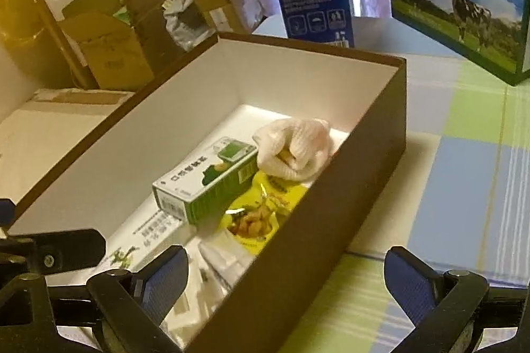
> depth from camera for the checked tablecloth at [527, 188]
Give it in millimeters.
~338 millimeters
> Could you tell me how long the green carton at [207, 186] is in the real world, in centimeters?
~11.1 centimeters
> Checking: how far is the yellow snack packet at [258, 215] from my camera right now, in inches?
~14.4 inches
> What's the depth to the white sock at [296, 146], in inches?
~15.5 inches
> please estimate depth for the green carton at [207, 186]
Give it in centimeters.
~36.6 centimeters
